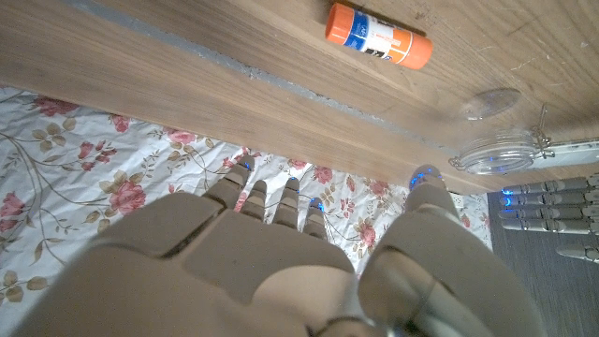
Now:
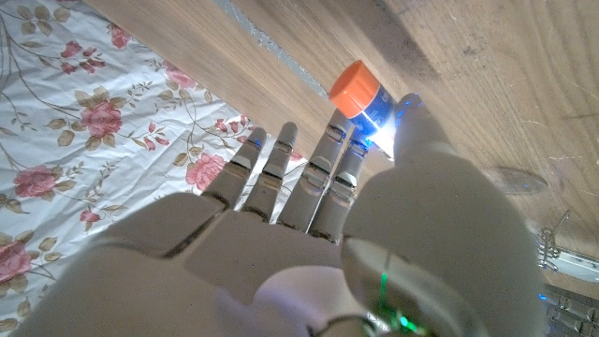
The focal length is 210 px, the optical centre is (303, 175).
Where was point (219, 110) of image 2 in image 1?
[222, 151]
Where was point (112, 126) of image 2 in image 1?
[138, 201]
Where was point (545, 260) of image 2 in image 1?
[542, 150]
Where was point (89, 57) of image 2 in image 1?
[101, 150]
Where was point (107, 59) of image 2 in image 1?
[116, 145]
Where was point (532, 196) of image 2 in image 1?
[512, 107]
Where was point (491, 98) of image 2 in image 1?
[449, 43]
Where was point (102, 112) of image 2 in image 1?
[126, 192]
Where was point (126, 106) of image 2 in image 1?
[144, 178]
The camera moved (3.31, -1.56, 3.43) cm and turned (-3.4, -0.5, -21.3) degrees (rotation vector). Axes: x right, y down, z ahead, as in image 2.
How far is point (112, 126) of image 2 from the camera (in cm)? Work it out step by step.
In image 1: (138, 201)
Lens distortion: small
Without the rotation = (138, 201) rotated by (3.4, 0.5, 21.3) degrees = (145, 128)
Shift in x = 145 - 112 = 33 px
Pixels from centre = 145 - 303 = -158 px
Depth = (focal length · move right - pixels from centre · move ahead) / shift = (210 · 3.31 - (-158) · 3.43) / 33 = (695.1 - (-541.94)) / 33 = 1237.04 / 33 = 37.5 cm
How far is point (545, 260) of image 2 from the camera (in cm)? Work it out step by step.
In image 1: (542, 150)
Lens distortion: small, but non-square pixels can throw off triangulation
Estimated depth ≈ 21.0 cm
